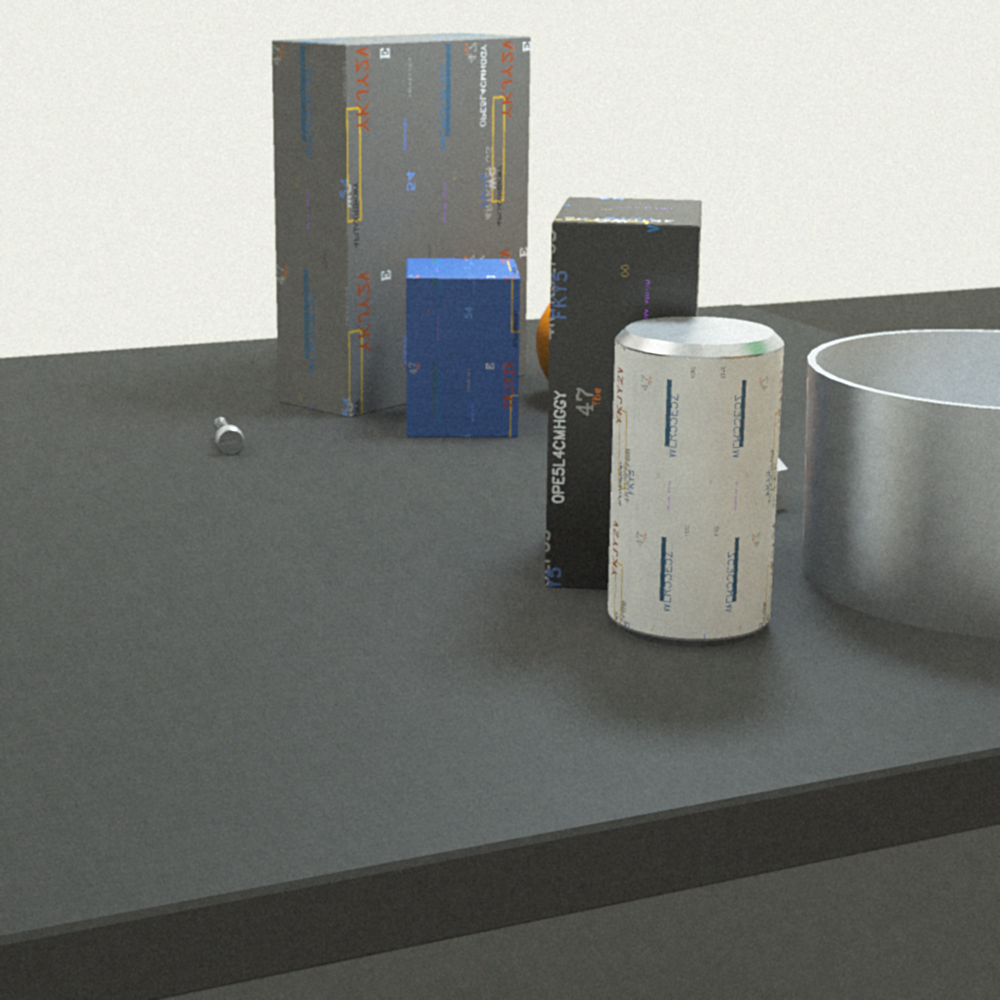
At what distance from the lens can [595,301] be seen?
2.709ft

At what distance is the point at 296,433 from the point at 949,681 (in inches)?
18.82

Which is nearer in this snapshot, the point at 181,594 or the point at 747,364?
the point at 747,364

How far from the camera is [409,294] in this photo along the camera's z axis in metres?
1.097

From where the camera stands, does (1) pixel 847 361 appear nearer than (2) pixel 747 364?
No

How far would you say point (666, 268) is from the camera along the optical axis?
2.686 ft

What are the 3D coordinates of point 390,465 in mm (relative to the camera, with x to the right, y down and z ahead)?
(-58, -18, 1059)

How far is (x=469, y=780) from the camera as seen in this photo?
66.3cm

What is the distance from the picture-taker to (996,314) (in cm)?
624.1

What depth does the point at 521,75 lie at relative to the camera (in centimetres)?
122.5

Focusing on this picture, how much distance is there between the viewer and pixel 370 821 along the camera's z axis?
2.070 ft

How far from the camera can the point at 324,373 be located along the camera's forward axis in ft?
3.836

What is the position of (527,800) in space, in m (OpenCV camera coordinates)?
(0.009, 0.098, 0.648)

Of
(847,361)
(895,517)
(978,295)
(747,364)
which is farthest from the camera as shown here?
(978,295)

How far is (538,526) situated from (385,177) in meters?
0.293

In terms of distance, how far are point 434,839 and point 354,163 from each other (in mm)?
592

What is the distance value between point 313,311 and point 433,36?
18.7 cm
